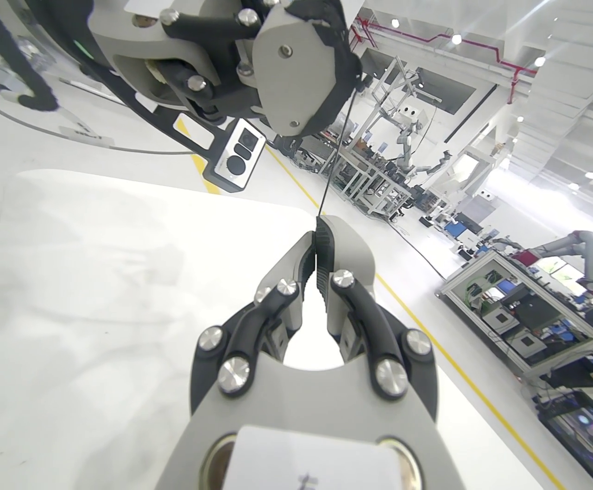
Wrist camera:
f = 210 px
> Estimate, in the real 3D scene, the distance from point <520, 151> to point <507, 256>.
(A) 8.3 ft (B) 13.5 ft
(B)
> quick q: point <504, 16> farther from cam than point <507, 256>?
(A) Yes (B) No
(A)
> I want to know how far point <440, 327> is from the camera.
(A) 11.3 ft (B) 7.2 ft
(B)
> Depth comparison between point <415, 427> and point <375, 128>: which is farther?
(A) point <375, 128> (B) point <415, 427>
(A)
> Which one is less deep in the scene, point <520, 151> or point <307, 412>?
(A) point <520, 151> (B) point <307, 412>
(B)
